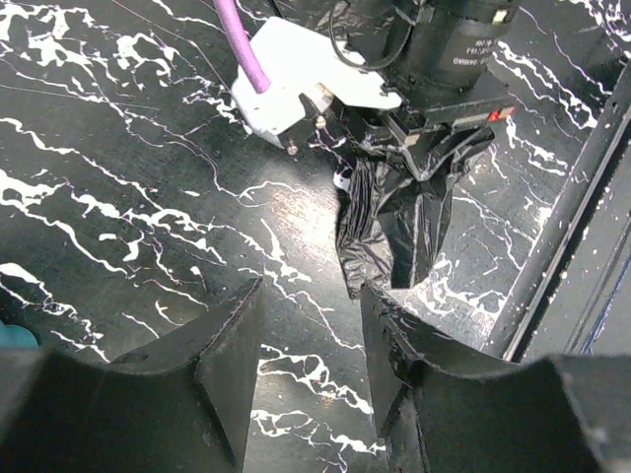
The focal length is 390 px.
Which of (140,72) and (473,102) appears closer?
(473,102)

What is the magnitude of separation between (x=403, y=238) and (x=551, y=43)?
25.3 centimetres

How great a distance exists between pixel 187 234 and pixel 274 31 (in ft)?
0.546

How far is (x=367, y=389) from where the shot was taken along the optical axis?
0.330m

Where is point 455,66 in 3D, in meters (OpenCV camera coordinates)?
(0.070, -0.088, 0.194)

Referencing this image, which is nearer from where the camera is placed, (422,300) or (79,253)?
(79,253)

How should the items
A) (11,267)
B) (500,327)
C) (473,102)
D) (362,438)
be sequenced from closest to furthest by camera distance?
(473,102), (11,267), (362,438), (500,327)

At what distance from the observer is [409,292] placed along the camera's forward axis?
0.334m

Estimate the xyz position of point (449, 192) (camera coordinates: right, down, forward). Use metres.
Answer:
(0.108, -0.039, 0.312)

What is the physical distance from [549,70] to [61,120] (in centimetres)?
42.9

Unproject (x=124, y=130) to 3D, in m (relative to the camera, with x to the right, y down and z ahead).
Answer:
(-0.144, -0.082, 0.285)

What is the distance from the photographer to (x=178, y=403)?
0.207 ft

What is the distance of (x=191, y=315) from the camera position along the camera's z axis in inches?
11.72

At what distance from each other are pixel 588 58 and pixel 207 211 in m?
0.398

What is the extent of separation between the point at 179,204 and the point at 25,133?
116 millimetres

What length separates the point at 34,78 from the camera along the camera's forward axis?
0.272 meters

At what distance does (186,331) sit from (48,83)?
0.279 m

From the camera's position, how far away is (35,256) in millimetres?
273

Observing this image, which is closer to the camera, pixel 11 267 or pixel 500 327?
pixel 11 267

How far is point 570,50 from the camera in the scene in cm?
37.5

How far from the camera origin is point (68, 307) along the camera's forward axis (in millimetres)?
278

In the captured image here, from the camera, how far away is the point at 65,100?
0.276m

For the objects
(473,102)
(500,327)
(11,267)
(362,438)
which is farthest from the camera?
(500,327)
